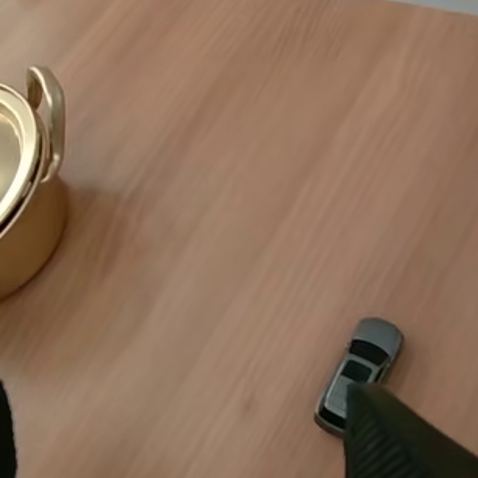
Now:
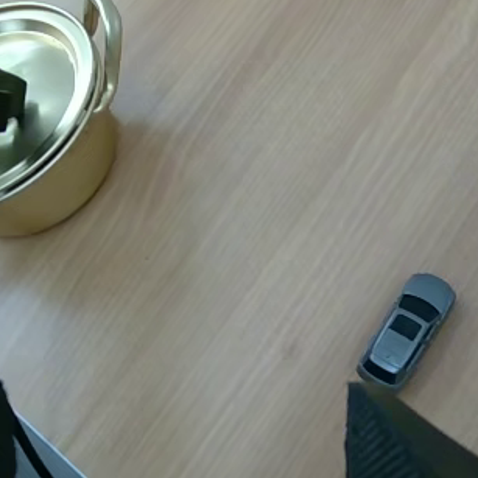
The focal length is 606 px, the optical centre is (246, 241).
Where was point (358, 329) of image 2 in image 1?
[312, 378]
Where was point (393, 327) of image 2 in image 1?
[345, 374]
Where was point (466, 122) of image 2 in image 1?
[401, 168]
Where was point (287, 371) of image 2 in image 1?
[246, 425]
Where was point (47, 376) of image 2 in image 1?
hidden
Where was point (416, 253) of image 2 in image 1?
[364, 298]
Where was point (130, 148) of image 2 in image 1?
[81, 214]
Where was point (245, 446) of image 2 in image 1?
out of view
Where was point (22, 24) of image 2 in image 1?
out of view
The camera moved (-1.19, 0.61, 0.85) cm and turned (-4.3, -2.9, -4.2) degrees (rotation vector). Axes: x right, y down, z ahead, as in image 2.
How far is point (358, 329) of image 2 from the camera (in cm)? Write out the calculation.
In image 1: (312, 378)
Lens distortion: small
With the camera's turn undone = (312, 378) rotated by (4.3, 2.9, 4.2) degrees = (334, 337)
Disparity in x = 334 - 358 = -24 px
Pixels from centre = 334 - 246 = 88 px
Depth = (focal length × move right - pixels from centre × move ahead) / disparity = (606 × (-1.19) - 88 × 0.85) / (-24) = (-721.14 - 74.8) / (-24) = -795.94 / (-24) = 33.2 cm
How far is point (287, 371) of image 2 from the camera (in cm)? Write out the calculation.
In image 1: (246, 425)
Lens distortion: small
With the camera's turn undone = (246, 425) rotated by (4.3, 2.9, 4.2) degrees = (265, 377)
Disparity in x = 265 - 287 = -22 px
Pixels from centre = 265 - 246 = 19 px
Depth = (focal length × move right - pixels from centre × move ahead) / disparity = (606 × (-1.19) - 19 × 0.85) / (-22) = (-721.14 - 16.15) / (-22) = -737.29 / (-22) = 33.5 cm
